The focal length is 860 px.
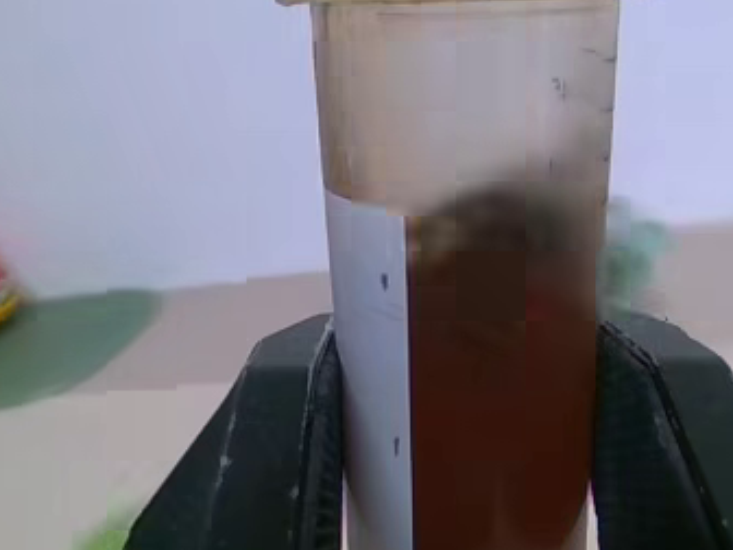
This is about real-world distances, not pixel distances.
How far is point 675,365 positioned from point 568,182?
19 mm

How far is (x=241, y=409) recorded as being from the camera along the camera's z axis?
74mm

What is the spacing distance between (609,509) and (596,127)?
1.42 inches

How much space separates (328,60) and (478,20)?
1.4 cm

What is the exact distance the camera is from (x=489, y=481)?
0.079m

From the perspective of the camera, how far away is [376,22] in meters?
0.070

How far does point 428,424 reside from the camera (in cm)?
7.8

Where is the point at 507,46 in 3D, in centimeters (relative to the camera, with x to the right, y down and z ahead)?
(1.1, -1.8, 6.8)

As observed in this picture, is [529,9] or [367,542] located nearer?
[529,9]

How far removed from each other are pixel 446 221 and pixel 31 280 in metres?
0.810

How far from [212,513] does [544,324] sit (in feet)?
0.106

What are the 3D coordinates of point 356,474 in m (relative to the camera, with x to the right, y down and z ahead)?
(-0.001, 0.020, 0.086)

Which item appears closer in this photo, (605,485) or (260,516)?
(260,516)

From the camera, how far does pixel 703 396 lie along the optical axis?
0.236 ft

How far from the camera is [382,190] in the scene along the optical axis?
73 millimetres

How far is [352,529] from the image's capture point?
0.091 metres

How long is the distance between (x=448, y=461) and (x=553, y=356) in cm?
1.4

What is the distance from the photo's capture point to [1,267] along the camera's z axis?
81.5 cm

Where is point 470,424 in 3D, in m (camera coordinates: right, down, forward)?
(0.009, 0.013, 0.077)

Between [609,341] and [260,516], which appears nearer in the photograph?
[260,516]

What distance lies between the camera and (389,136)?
0.072 metres
